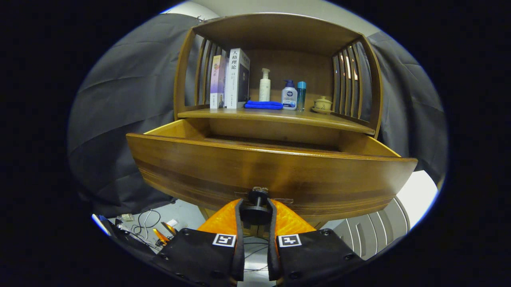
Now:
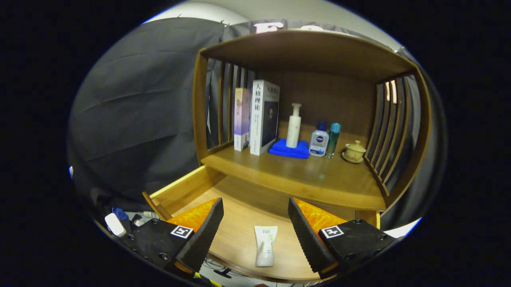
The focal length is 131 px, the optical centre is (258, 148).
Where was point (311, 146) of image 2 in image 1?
[283, 101]
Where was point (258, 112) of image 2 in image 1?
[234, 70]
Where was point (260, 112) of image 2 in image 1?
[236, 71]
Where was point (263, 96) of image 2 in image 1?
[239, 59]
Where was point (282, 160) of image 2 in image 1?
[260, 110]
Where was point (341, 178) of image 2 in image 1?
[319, 116]
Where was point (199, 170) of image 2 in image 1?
[178, 122]
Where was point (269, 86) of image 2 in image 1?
[243, 54]
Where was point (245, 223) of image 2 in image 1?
hidden
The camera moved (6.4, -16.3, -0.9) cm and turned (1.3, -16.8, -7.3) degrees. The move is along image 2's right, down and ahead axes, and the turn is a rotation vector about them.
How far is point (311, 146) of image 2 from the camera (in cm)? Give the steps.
Match in image 1: (283, 101)
Lens distortion: too large to triangulate
Estimated depth ~ 42.6 cm
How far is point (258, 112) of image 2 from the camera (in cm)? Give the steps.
Match in image 1: (234, 70)
Lens distortion: too large to triangulate
Estimated depth ~ 37.3 cm
